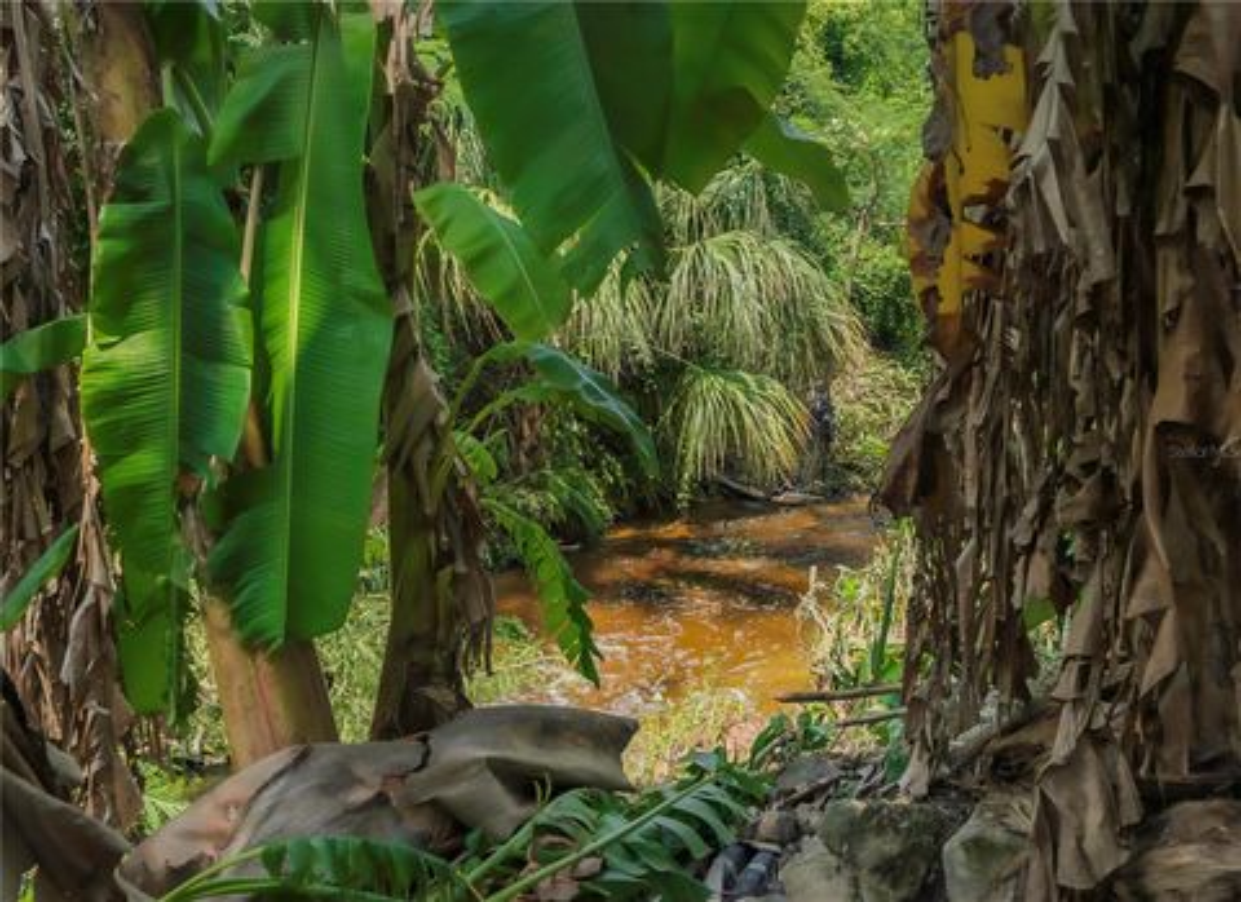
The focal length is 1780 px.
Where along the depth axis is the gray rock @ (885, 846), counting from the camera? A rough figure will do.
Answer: Approx. 148in
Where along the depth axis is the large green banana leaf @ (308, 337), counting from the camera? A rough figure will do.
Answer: Approx. 150in
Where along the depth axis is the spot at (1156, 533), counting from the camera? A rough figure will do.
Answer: Approx. 128in
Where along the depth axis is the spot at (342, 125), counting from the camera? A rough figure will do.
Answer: Approx. 151in
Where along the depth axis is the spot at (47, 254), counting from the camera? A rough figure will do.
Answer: Approx. 170in
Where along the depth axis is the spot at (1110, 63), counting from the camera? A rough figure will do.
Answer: Approx. 124in
